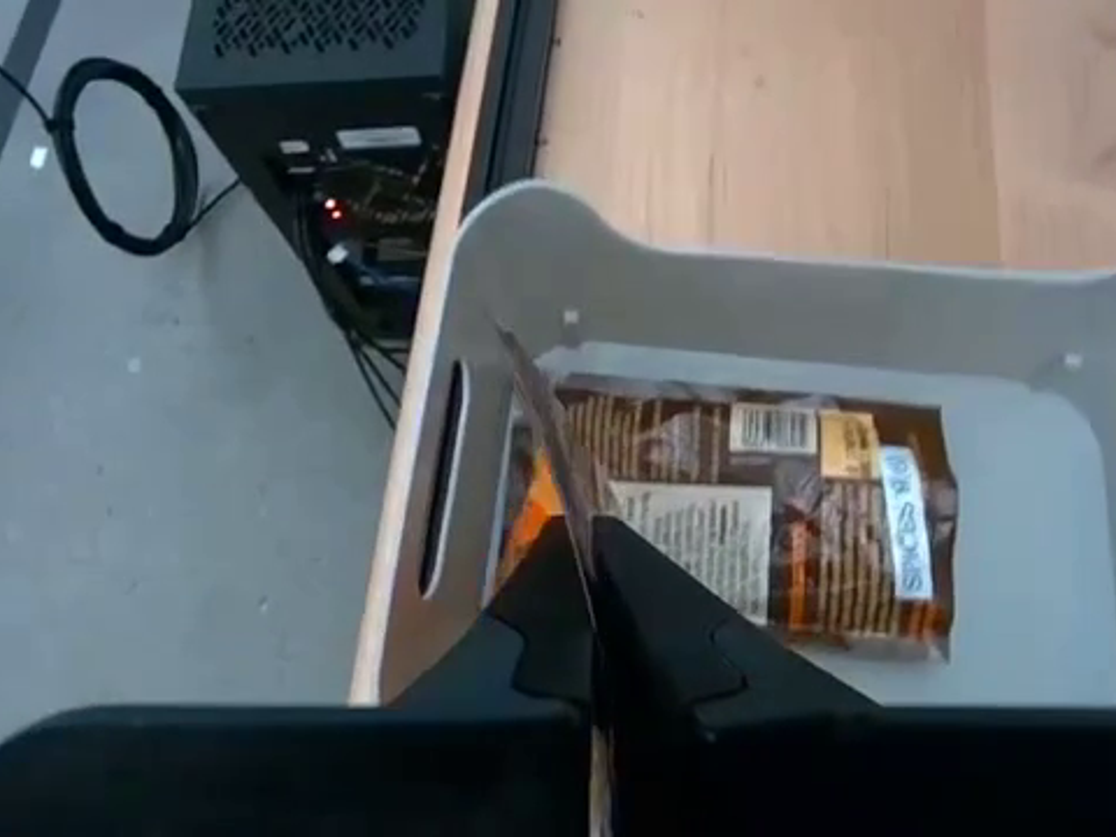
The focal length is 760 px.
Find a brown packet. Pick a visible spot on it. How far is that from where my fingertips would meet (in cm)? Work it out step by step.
Where the fingertips would meet: at (589, 557), depth ≈ 11.0 cm
Brown packet: at (789, 489), depth ≈ 20.8 cm
Forward = object depth - fingertip depth = 20.8 - 11.0 = 9.8 cm
Right of the fingertips ≈ 6.4 cm
Down from the fingertips ≈ -0.1 cm
Distance = √(forward² + right² + down²) = √(9.8² + 6.4² + (-0.1)²) = 11.7 cm
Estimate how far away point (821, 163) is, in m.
0.26
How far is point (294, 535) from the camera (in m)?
1.08
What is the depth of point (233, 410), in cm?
115.2
